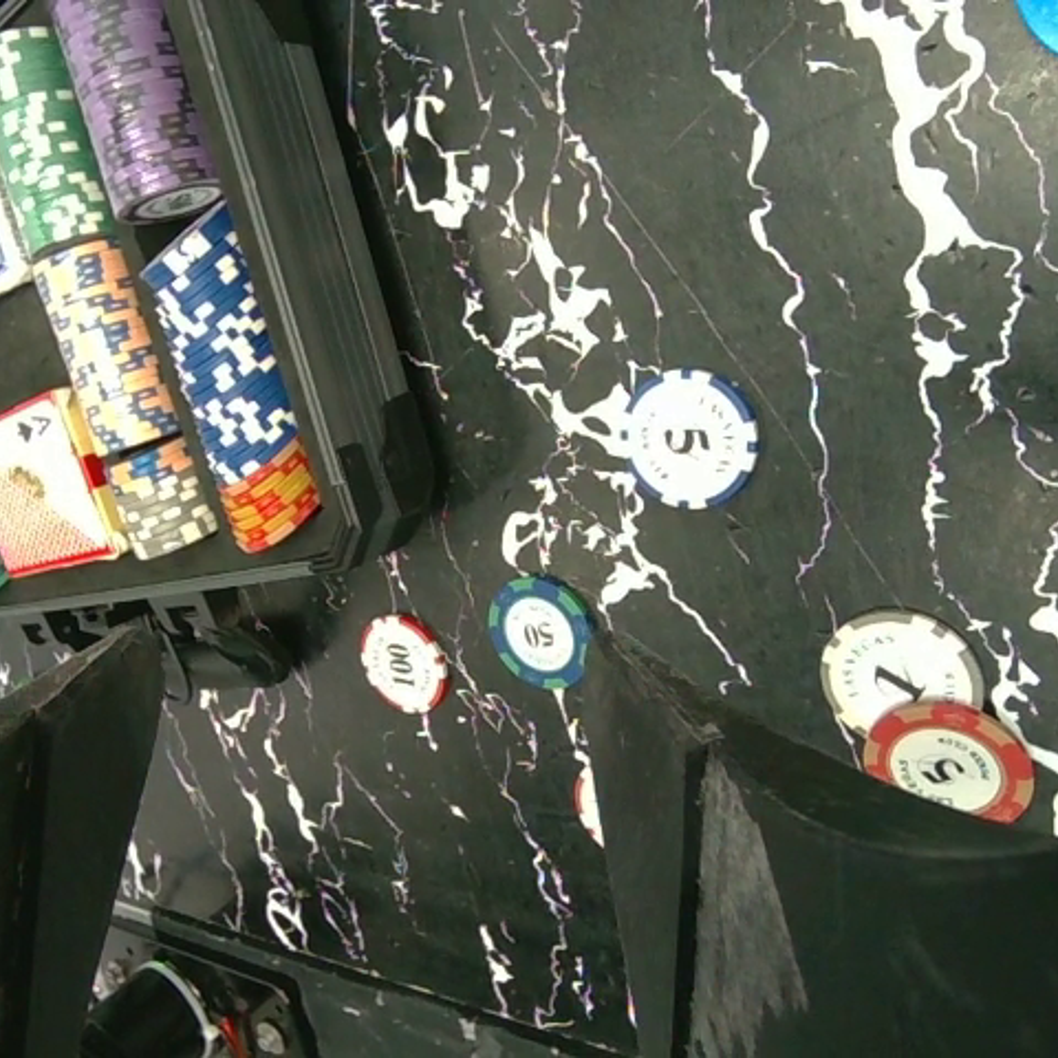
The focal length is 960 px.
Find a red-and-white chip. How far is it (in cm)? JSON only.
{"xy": [404, 662], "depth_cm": 36.5}
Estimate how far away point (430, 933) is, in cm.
41.1
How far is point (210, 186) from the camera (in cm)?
29.0
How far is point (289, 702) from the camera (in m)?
0.421
